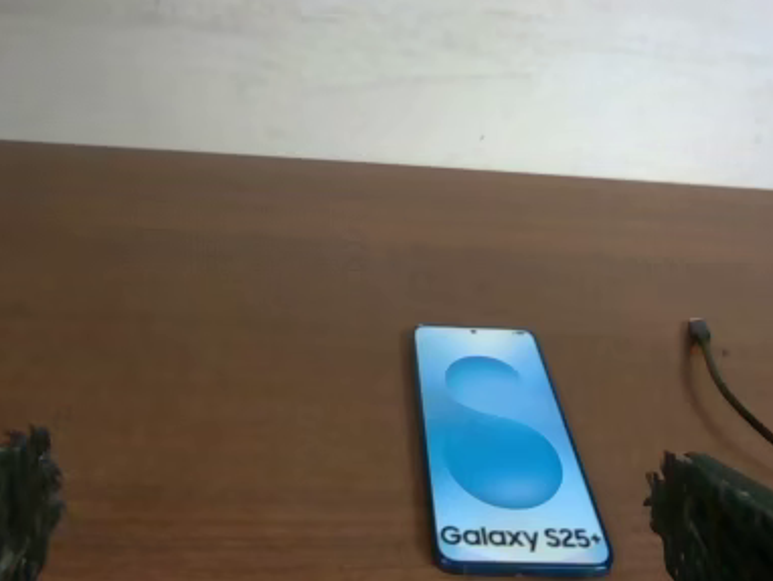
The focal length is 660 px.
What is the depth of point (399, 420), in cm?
34.4
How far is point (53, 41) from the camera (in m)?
0.57
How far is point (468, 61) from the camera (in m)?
0.58
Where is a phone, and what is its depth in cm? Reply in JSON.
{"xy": [512, 503], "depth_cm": 29.4}
